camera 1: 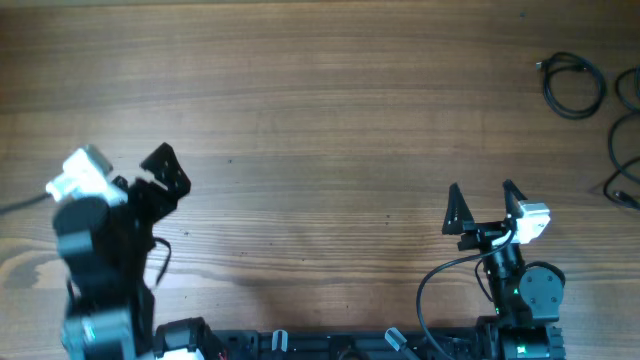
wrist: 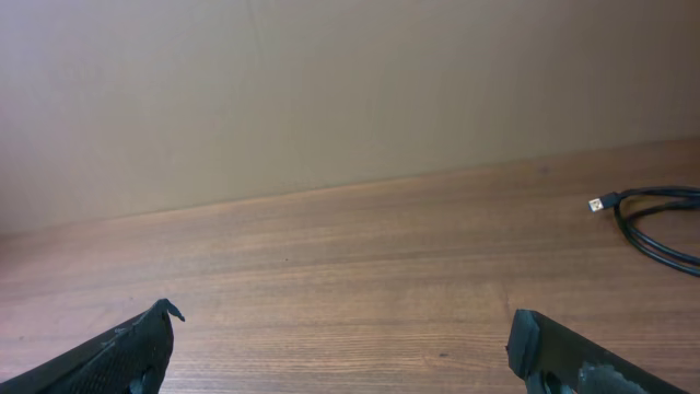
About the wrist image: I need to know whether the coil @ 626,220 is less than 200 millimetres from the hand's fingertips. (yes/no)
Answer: No.
